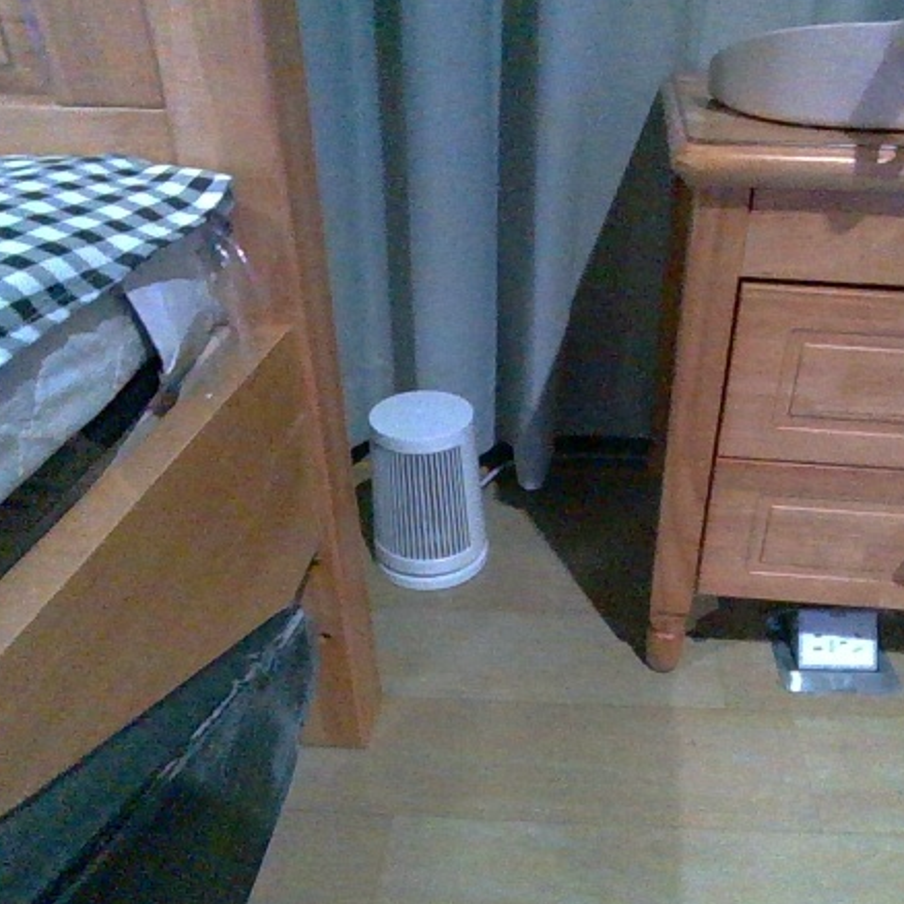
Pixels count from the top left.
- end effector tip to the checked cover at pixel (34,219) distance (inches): 15.2
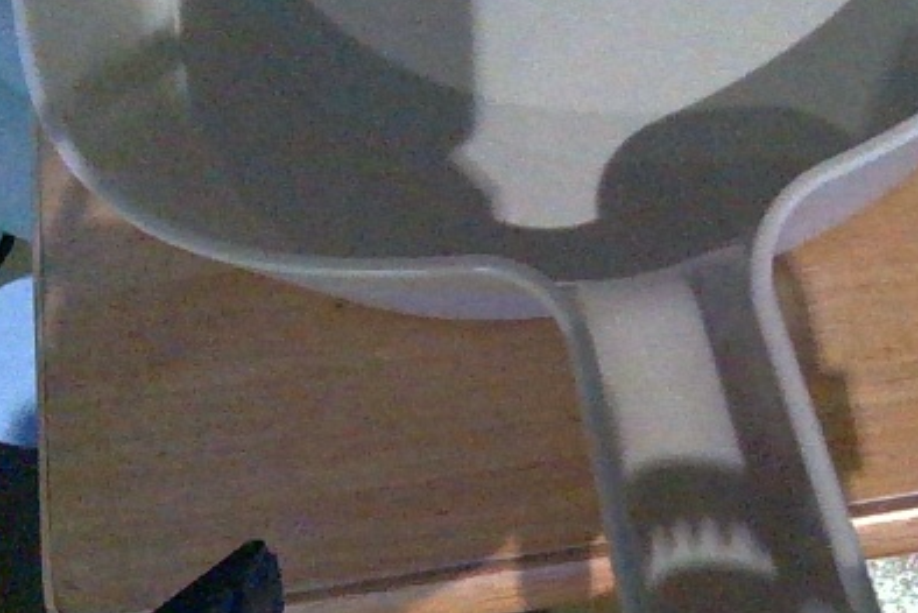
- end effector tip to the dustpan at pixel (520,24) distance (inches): 6.3
